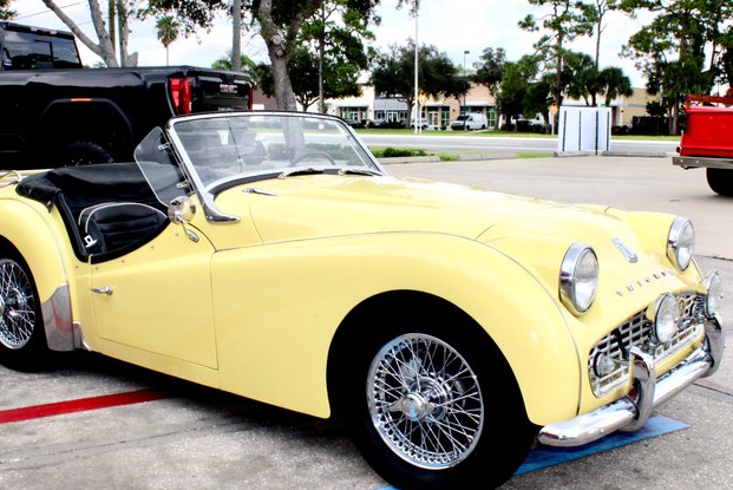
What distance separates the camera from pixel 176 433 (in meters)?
3.58

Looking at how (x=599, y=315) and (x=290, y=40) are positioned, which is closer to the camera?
(x=599, y=315)

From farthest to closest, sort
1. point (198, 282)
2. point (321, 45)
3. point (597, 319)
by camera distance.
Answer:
point (321, 45) > point (198, 282) > point (597, 319)

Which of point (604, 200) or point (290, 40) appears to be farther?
point (290, 40)

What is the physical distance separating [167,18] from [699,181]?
53.9 feet

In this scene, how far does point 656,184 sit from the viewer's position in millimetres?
15046

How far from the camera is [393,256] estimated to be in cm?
291

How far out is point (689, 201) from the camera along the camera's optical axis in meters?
12.4

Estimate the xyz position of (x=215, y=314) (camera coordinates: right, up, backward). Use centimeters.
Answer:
(-64, -29, -342)

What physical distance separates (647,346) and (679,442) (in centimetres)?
69

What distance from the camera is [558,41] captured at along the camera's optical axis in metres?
59.2

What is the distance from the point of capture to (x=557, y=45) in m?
59.4

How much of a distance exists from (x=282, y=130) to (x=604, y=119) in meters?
22.9

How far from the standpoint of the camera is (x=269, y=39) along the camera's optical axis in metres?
23.5

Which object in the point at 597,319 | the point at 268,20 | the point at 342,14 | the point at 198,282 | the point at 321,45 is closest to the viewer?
the point at 597,319

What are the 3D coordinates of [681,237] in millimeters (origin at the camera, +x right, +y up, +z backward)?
(1382, 32, -3606)

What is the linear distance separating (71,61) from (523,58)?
5765cm

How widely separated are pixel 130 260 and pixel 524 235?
1.94 meters

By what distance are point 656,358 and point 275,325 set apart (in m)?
1.48

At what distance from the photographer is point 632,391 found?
287 centimetres

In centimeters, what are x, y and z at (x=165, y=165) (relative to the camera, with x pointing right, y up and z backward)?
(-98, 38, -390)

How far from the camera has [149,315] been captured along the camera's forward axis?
12.2ft
